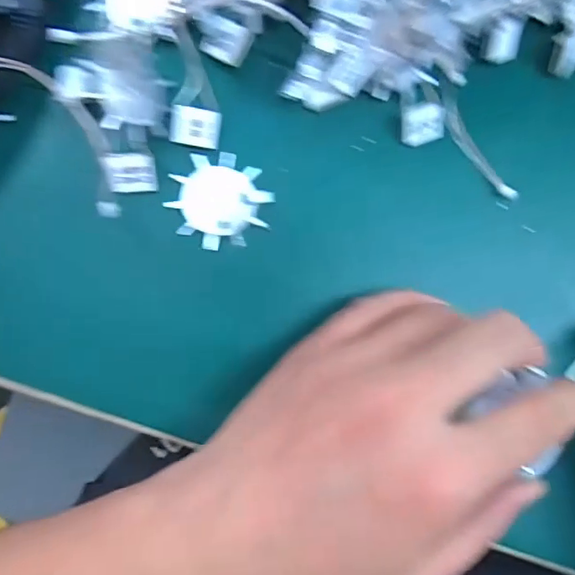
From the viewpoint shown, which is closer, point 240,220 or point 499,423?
point 499,423

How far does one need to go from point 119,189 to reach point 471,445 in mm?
167

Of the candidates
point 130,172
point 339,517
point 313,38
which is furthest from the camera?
point 130,172

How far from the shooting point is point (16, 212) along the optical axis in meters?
0.227

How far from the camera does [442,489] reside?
0.157m

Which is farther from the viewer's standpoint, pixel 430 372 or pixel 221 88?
pixel 221 88

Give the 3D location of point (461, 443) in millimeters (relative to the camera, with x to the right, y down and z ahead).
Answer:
(54, 49, 160)

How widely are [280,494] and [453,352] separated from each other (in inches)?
2.94

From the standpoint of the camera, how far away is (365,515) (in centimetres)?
15.9

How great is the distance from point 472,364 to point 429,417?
24 millimetres

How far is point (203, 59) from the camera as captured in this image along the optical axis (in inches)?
8.70

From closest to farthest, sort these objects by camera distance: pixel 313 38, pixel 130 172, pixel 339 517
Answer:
pixel 339 517
pixel 313 38
pixel 130 172

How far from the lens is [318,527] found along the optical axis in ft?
0.534

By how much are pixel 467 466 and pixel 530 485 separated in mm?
60

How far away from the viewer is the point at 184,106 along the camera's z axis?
0.710 feet

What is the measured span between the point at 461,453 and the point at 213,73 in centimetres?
18.0

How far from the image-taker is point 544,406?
17.5 cm

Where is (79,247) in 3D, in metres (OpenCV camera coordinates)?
(-0.096, -0.018, 0.237)

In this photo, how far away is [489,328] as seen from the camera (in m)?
0.176

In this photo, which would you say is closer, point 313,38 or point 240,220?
point 313,38

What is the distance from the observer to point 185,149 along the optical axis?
8.72 inches

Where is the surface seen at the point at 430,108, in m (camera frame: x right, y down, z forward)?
(0.063, -0.079, 0.226)
